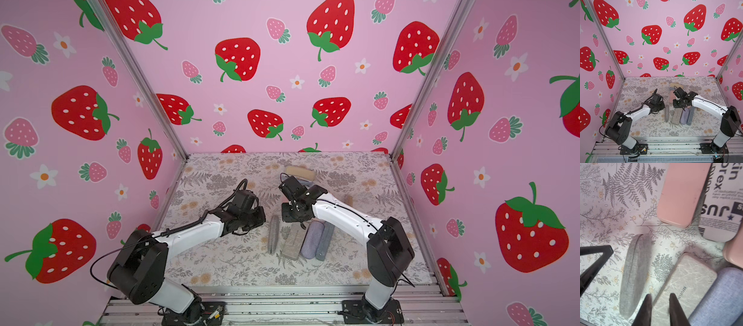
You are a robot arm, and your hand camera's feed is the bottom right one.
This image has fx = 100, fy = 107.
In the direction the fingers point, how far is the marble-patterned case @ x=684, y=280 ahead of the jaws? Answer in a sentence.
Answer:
Looking down the gripper's axis, the fingertips are behind the marble-patterned case @ x=684, y=280 by 7.0 cm.
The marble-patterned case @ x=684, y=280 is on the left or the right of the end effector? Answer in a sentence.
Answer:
Measured against the claw, the marble-patterned case @ x=684, y=280 lies right.
